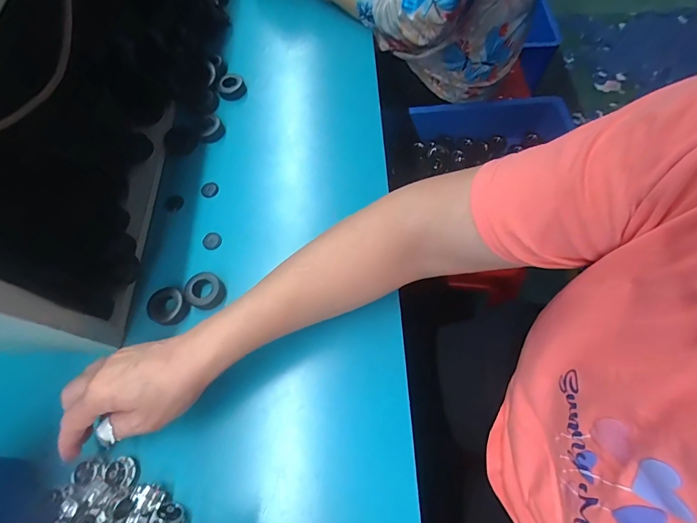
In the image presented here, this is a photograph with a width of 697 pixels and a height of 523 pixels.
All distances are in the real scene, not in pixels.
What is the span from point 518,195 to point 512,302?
0.825ft

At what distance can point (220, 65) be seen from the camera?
1.818 ft

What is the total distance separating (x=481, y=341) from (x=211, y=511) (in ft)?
1.168

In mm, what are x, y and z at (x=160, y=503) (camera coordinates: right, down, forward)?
(-154, 197, 304)

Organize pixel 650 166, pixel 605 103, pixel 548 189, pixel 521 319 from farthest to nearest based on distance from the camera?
pixel 605 103 → pixel 521 319 → pixel 548 189 → pixel 650 166

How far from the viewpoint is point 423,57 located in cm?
73.4

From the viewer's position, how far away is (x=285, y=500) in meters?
0.336

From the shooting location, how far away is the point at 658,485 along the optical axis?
0.665ft

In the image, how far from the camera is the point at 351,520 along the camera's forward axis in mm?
322

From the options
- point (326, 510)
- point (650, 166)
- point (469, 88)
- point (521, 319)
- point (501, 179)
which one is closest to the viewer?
point (650, 166)

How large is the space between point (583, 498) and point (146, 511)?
0.331 meters

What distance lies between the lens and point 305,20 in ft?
2.249

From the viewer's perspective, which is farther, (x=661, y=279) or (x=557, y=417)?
(x=557, y=417)

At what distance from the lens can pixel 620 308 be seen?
23.1cm

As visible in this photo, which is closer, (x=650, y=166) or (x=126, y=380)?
(x=650, y=166)

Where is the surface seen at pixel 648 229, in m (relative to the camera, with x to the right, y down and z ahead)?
(0.162, -0.017, 0.202)

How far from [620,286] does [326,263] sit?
198mm

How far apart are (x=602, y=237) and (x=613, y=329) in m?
0.061

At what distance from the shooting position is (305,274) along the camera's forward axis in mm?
298

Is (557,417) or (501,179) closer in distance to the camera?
(501,179)

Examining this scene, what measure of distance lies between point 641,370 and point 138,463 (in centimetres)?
39.0

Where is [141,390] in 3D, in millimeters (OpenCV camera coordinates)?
(-154, 96, 276)

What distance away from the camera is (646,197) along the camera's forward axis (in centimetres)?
19.9
